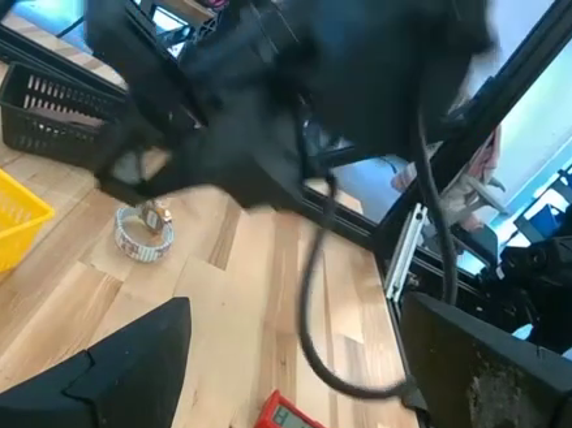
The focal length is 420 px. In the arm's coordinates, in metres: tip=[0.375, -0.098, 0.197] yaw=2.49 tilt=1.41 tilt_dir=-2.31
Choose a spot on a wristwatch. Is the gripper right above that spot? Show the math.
Wristwatch: pixel (149, 214)
Where the gripper would land: below the image
Error right in the image ≈ -0.051 m
Error up in the image ≈ 0.302 m
Image right, in the arm's axes = (cos(yaw), sin(yaw)) = (cos(2.49), sin(2.49)) = (-0.795, 0.606)
Image up, in the arm's axes = (-sin(yaw), cos(yaw)) = (-0.606, -0.795)
Move = error right × image right + error up × image up = -0.051 × (-0.795, 0.606) + 0.302 × (-0.606, -0.795) = (-0.142, -0.271) m
Goal = tip + move = (0.375, -0.098) + (-0.142, -0.271) = (0.233, -0.369) m
Distance to move = √((-0.142)² + (-0.271)²) = 0.306 m
Lined up (within 0.02 m)? 0.306 ≥ 0.02, so no
